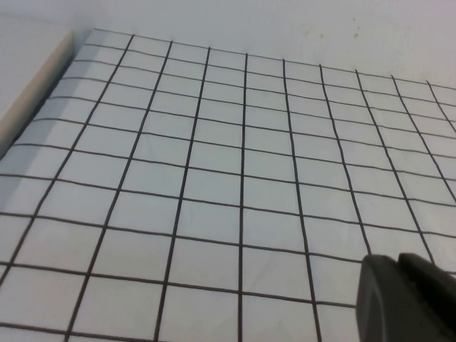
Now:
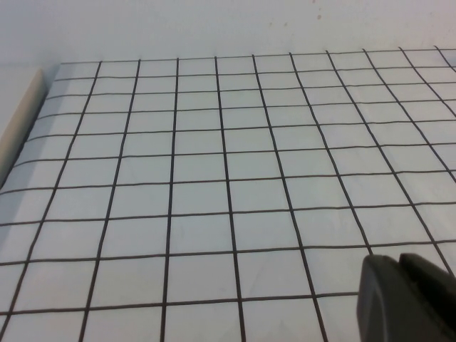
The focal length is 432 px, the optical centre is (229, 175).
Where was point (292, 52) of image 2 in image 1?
[322, 64]
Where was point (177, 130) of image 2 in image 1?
[199, 117]
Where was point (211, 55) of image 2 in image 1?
[242, 51]
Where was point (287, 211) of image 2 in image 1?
[297, 215]
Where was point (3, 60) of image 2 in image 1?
[36, 15]
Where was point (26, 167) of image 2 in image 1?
[44, 124]
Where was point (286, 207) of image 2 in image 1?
[297, 212]
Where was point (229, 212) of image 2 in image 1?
[239, 206]
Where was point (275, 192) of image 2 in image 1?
[287, 196]
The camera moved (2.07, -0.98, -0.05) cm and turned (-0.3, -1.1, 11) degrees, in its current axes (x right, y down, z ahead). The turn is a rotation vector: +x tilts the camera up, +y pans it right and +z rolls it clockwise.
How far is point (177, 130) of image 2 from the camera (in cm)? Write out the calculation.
Same point in image 1: (199, 117)
Lens distortion: small
Corrected for the turn = (199, 117) rotated by (0.3, 1.1, -11) degrees = (197, 121)
Parallax in x = 197 - 177 = 20 px
Pixels from centre = 197 - 229 = -32 px
Depth = (focal length * move right - pixels from centre * move ahead) / parallax = (432 * 2.07 - (-32) * (-0.05)) / 20 = (894.24 - 1.6) / 20 = 892.64 / 20 = 44.6 cm
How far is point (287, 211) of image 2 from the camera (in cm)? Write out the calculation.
Same point in image 1: (297, 215)
Lens distortion: small
Corrected for the turn = (297, 215) rotated by (0.3, 1.1, -11) degrees = (312, 198)
Parallax in x = 312 - 287 = 25 px
Pixels from centre = 312 - 229 = 83 px
Depth = (focal length * move right - pixels from centre * move ahead) / parallax = (432 * 2.07 - 83 * (-0.05)) / 25 = (894.24 - (-4.15)) / 25 = 898.39 / 25 = 35.9 cm
